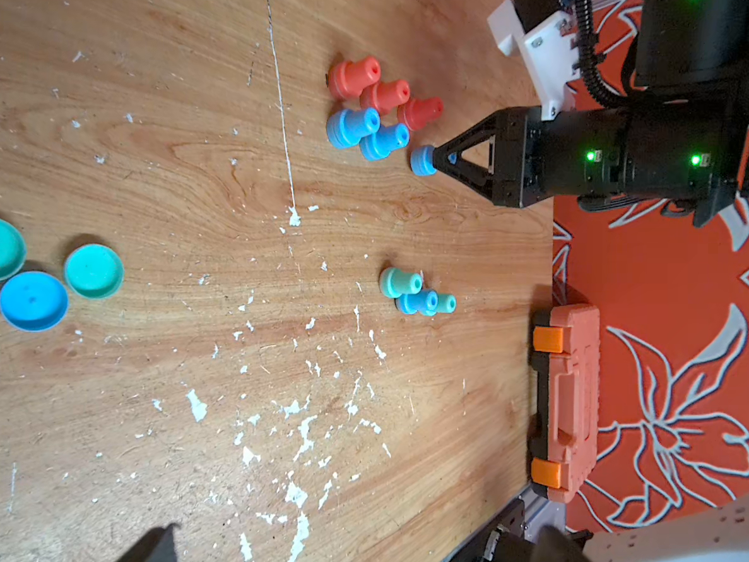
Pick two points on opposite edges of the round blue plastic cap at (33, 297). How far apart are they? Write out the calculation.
Actual size ≈ 2.7 cm
Edges: (33, 271), (33, 331)
Size in the image = 331 − 271 = 60 px
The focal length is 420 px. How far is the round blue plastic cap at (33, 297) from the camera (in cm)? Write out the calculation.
Depth = focal length × actual size / size in the image = 420 × 2.7 / 60 = 18.9 cm
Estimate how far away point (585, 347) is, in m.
0.663
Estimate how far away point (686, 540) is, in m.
0.407
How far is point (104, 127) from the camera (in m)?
0.223
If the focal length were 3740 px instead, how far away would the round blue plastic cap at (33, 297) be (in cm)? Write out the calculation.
Depth = focal length × actual size / size in the image = 3740 × 2.7 / 60 = 168.3 cm
